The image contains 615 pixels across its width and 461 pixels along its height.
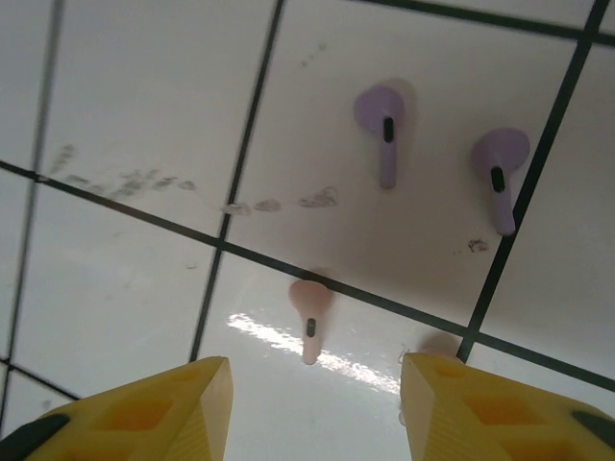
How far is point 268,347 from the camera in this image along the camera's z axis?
0.503ft

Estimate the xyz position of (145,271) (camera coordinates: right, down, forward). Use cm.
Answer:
(-7.1, 1.6, 16.5)

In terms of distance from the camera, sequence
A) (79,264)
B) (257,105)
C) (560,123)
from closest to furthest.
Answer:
(560,123)
(257,105)
(79,264)

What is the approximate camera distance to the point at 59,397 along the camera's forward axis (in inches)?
7.39

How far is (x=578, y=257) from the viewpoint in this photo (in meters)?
0.12

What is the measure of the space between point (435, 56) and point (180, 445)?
0.424ft

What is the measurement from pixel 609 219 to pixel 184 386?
5.12 inches

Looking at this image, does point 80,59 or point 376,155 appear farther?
point 80,59

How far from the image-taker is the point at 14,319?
0.624 ft

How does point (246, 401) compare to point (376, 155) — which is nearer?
point (376, 155)

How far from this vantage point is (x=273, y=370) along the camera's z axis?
154 mm

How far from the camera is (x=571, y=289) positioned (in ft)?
0.40

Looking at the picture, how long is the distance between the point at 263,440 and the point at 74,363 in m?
0.10

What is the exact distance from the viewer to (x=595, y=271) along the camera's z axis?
11.9cm

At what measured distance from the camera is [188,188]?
15.5 centimetres

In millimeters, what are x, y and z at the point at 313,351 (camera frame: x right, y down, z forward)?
(2, 45, 144)

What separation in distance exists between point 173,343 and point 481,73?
0.16m
